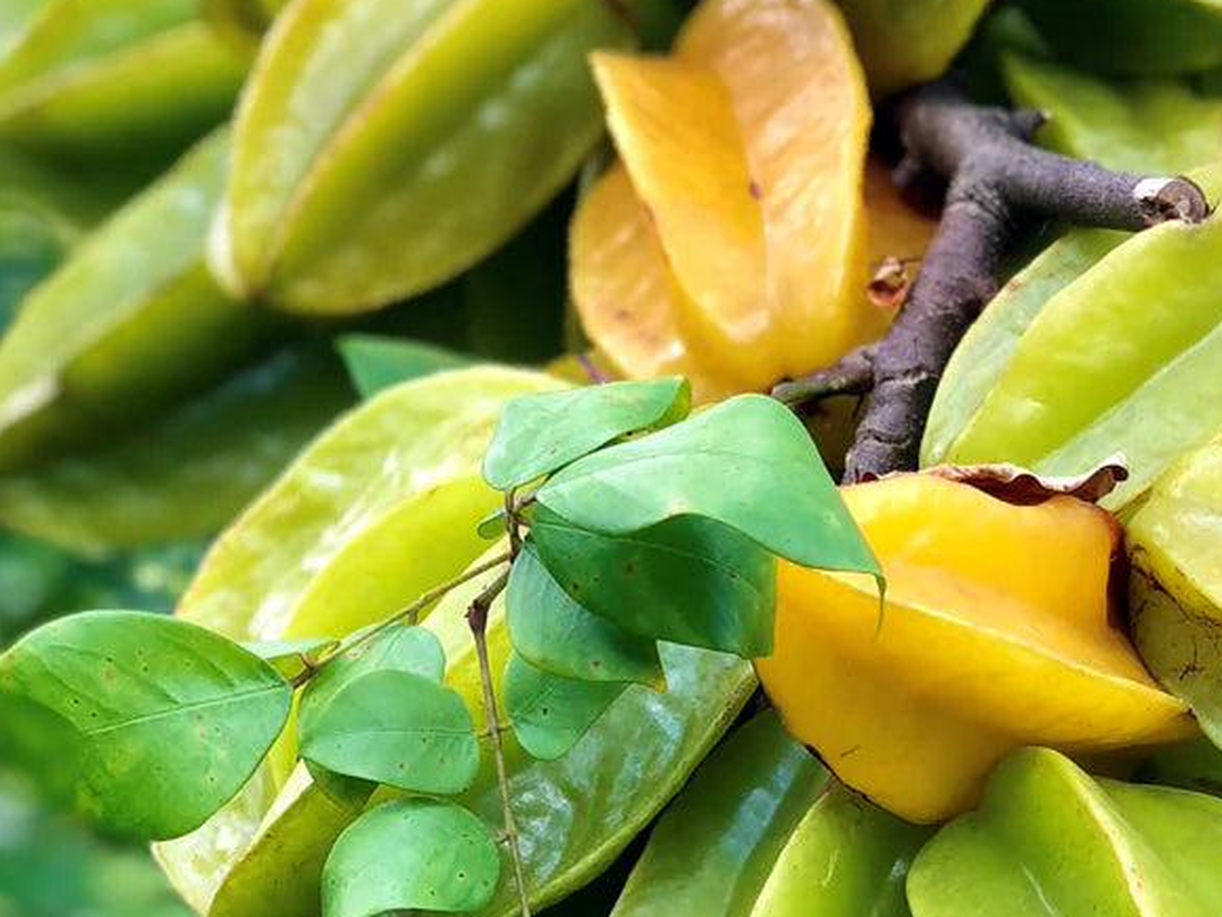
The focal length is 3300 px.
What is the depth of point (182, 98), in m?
0.79
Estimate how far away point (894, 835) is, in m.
0.57
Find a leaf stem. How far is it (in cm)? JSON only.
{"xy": [515, 848], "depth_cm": 54.2}
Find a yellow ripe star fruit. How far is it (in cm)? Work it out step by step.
Location: (959, 644)
Edges: (761, 662), (1121, 635)
Apparent size = sqrt((1121 - 761)^2 + (662 - 635)^2) = 361 px
Physical size: about 6.0 cm
Depth = focal length * physical size / apparent size = 3300 * 6.0 / 361 = 54.8 cm
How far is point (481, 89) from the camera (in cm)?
71.4
